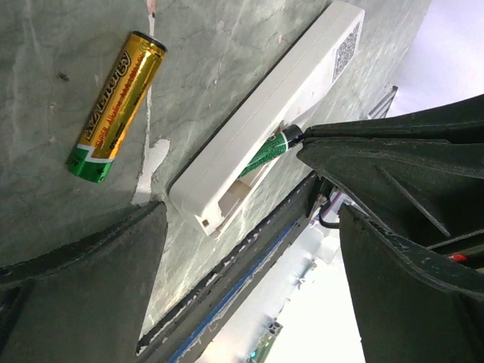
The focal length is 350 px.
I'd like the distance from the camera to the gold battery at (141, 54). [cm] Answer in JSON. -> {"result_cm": 9.2}
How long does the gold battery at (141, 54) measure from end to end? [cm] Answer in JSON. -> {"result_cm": 4.2}
